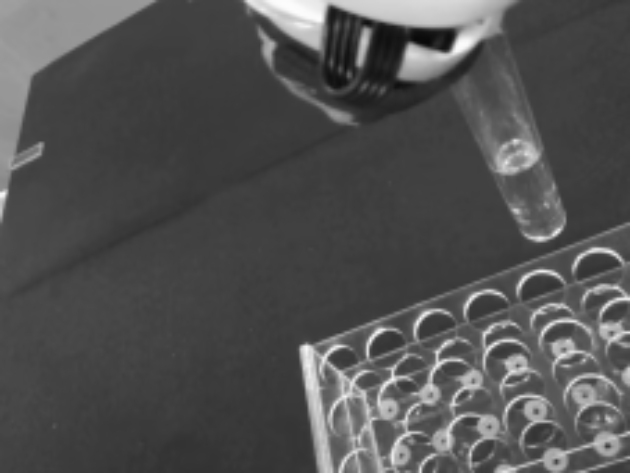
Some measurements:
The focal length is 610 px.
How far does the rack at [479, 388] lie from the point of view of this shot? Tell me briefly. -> About 318 millimeters.
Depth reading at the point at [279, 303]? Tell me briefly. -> Looks like 406 millimeters.
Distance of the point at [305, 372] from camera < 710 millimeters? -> Yes
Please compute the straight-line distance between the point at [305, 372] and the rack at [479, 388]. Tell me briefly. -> 94 millimeters
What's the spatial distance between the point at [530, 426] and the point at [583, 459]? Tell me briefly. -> Somewhere around 27 millimeters.
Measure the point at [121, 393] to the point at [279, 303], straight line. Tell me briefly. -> It's about 125 millimeters.
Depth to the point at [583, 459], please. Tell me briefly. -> Maybe 284 millimeters.
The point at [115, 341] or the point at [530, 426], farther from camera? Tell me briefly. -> That would be the point at [115, 341].
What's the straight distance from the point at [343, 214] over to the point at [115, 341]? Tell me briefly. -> Just about 190 millimeters.
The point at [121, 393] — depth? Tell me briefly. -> Looks like 423 millimeters.
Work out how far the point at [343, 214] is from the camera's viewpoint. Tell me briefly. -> Approximately 423 millimeters.
